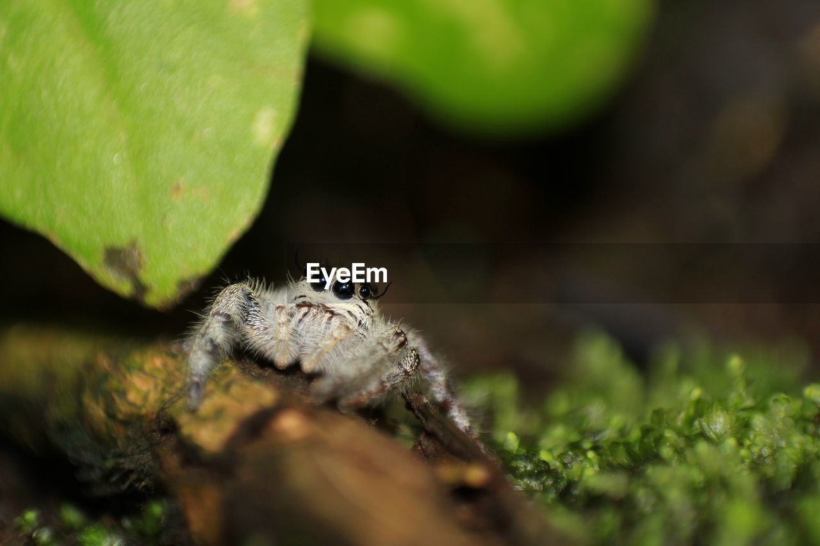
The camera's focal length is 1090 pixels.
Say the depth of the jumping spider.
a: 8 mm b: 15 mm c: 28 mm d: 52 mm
d

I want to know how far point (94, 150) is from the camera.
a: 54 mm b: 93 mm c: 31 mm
a

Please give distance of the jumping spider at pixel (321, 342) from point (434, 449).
8 mm.

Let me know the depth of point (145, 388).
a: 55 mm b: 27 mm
a

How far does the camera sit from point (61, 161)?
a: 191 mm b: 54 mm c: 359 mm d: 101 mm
b

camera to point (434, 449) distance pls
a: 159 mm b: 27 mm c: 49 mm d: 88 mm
c

